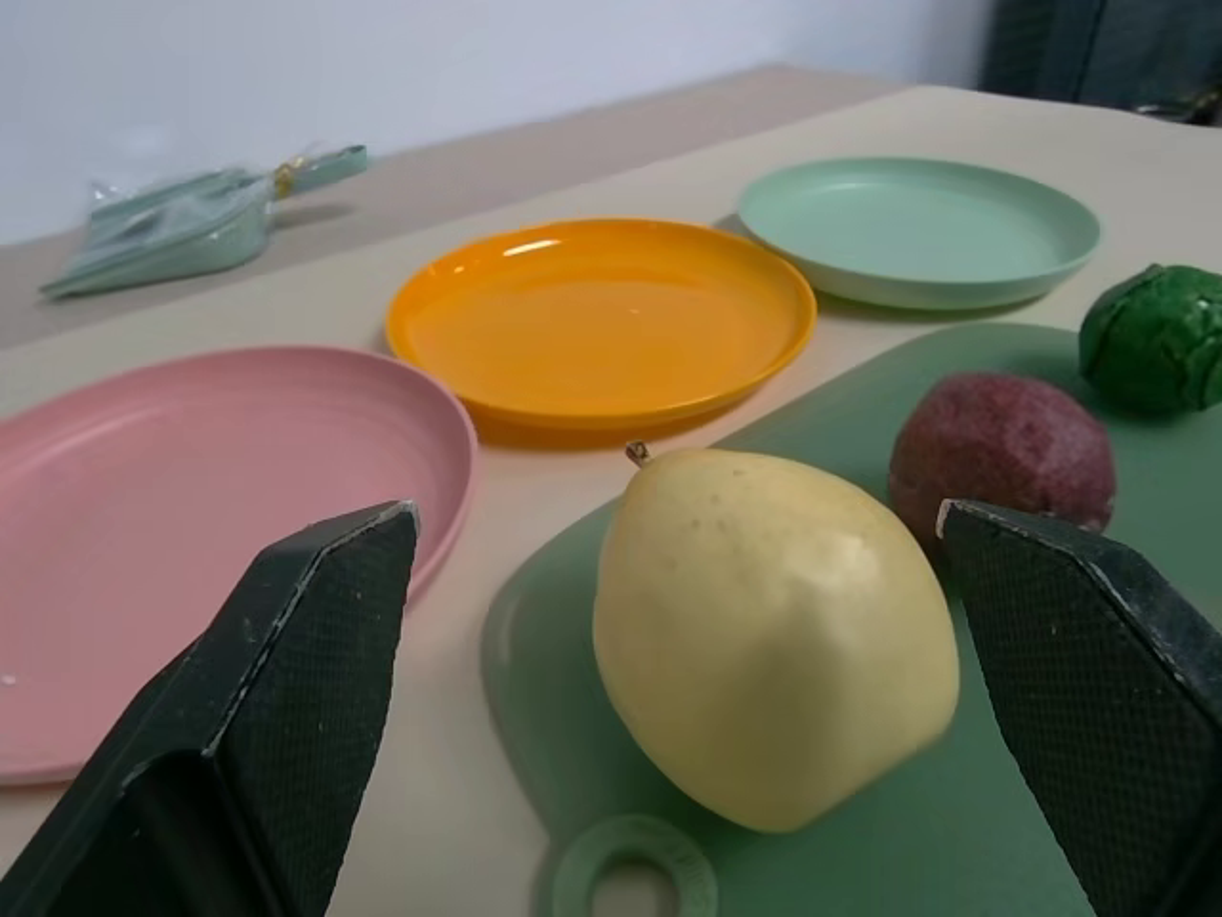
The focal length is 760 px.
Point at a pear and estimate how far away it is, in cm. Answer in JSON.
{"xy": [776, 639], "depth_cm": 13.5}
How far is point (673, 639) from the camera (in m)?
0.143
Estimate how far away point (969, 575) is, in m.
0.095
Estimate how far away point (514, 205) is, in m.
0.529
